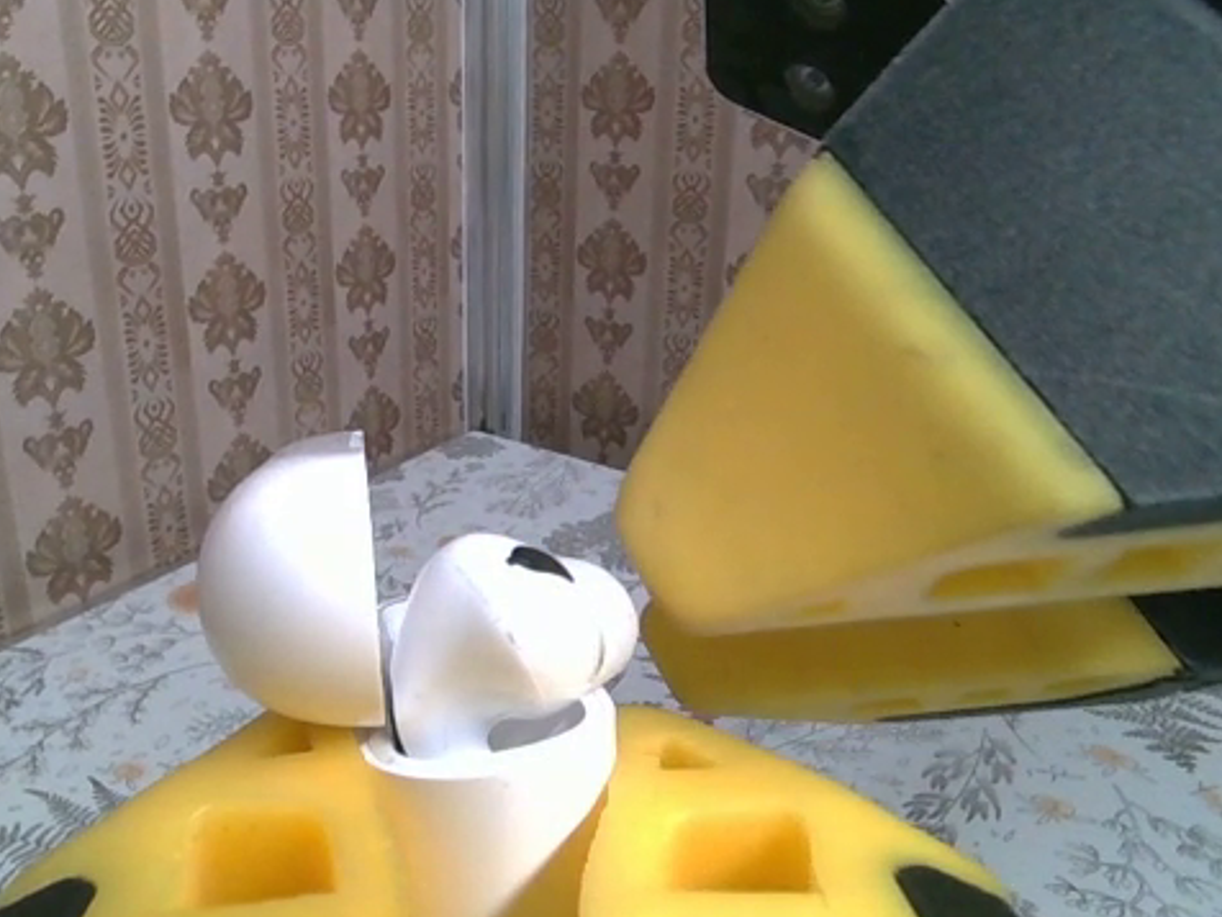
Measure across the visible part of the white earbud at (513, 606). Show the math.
Real size ~ 1.3 cm
Endpoints: (513, 540), (513, 717)
Size in the image = 717 - 540 = 177 px
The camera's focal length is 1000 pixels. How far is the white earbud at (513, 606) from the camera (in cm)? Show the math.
Distance from the camera = focal length * real size / size in the image = 1000 * 1.3 / 177 = 7.3 cm
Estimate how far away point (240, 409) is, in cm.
74.4
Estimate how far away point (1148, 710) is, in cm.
52.3
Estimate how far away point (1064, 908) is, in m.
0.402
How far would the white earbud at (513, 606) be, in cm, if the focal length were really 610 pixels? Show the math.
Distance from the camera = focal length * real size / size in the image = 610 * 1.3 / 177 = 4.5 cm
